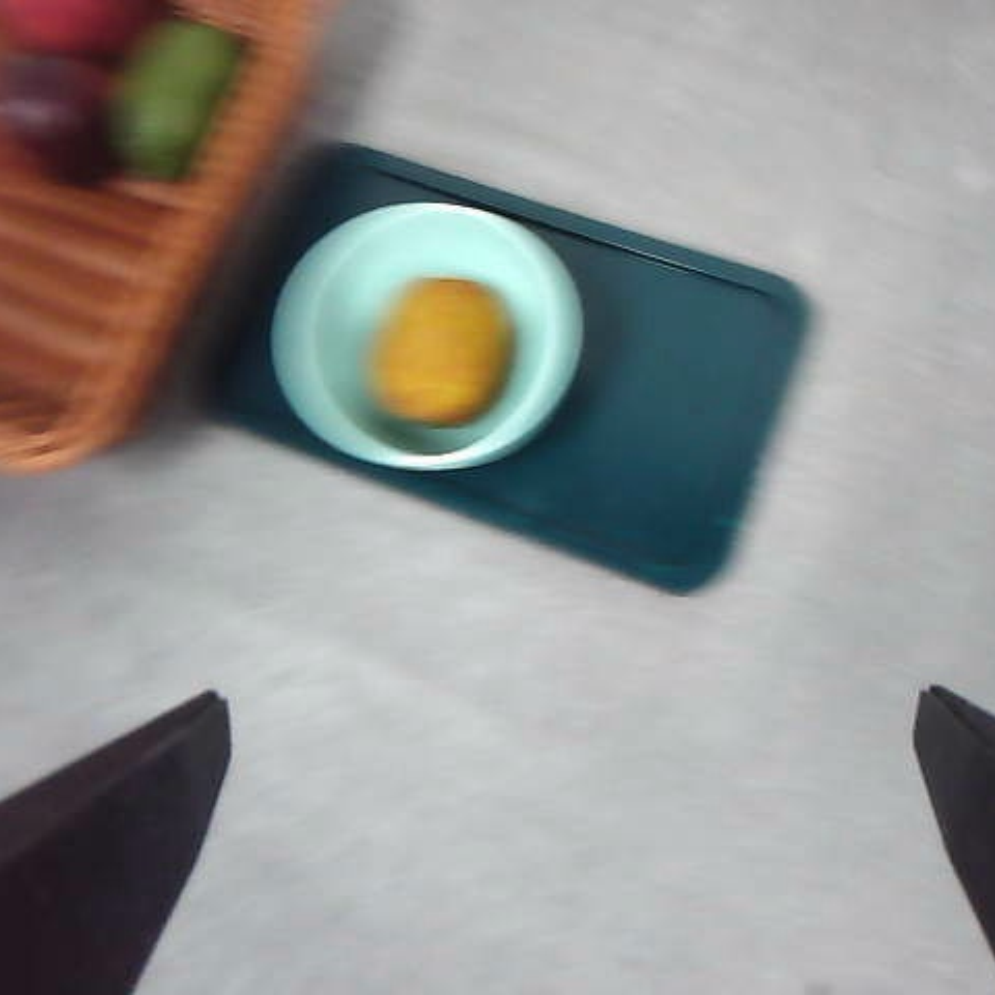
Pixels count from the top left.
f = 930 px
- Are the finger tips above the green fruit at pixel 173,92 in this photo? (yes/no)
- no
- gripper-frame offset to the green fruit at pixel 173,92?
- 18.3 cm left, then 8.8 cm up, then 36.5 cm forward
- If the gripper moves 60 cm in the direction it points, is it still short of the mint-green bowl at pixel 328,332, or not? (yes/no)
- no
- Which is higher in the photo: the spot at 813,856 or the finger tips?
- the finger tips
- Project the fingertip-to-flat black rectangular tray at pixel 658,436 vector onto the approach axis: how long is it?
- 31.0 cm
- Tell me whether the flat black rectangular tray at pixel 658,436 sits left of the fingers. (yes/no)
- no
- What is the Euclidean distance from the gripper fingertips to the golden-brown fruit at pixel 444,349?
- 29.5 cm
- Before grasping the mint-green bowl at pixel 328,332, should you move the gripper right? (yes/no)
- no
